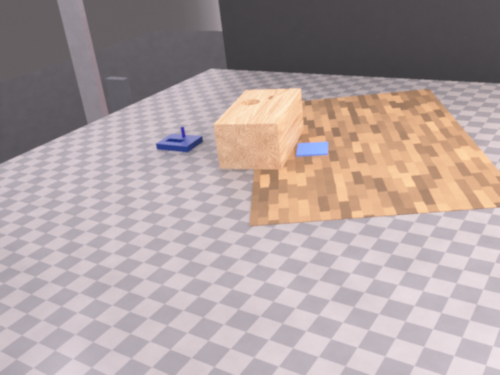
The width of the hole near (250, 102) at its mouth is 3 cm.
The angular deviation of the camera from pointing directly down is 64°.
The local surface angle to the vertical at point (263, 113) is 90°.
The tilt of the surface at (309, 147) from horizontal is 0°.
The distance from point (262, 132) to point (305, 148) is 11 cm.
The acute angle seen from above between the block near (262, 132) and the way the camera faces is 19°.
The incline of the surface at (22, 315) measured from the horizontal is 0°.
